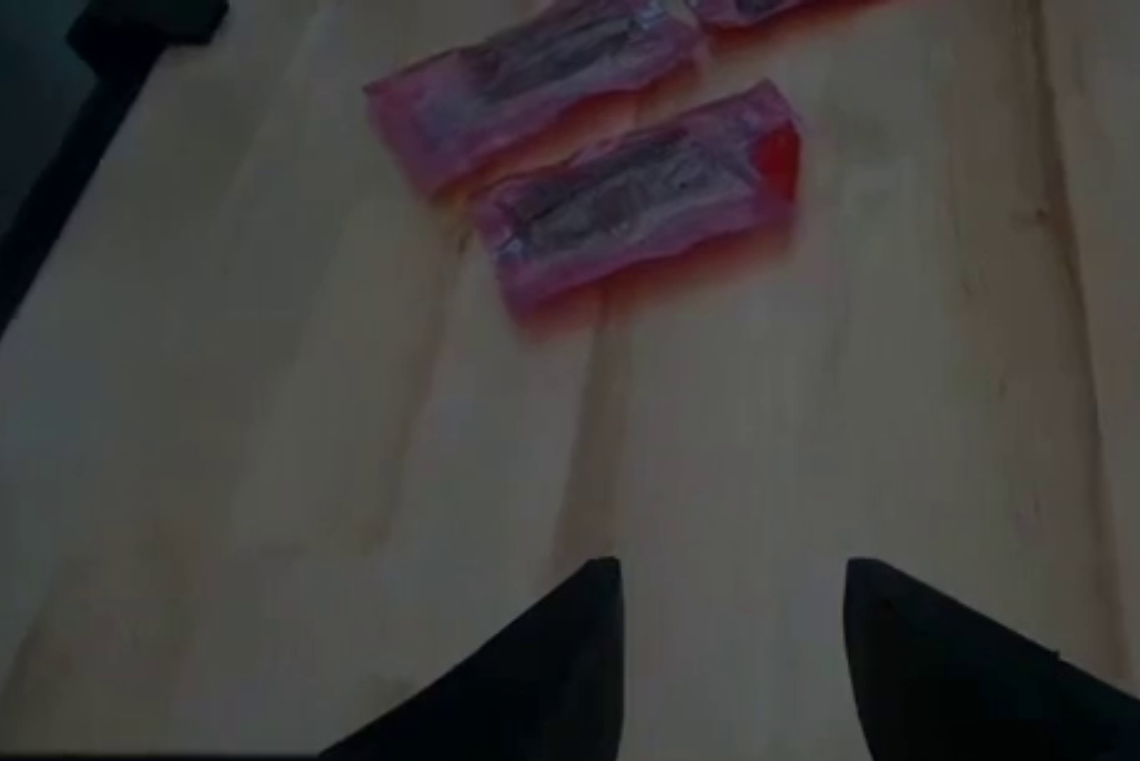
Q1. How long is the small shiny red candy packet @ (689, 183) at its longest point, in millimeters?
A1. 104 millimeters.

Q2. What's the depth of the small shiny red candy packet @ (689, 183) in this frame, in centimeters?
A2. 25.2 centimeters.

